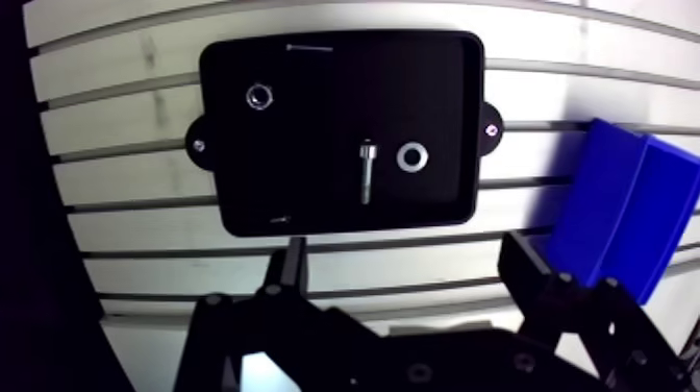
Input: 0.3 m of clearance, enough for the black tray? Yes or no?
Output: Yes.
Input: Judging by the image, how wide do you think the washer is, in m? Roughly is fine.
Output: About 0.02 m.
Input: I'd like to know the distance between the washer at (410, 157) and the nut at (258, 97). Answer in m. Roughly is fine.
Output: About 0.12 m.
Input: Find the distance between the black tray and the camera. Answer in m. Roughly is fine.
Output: About 0.29 m.
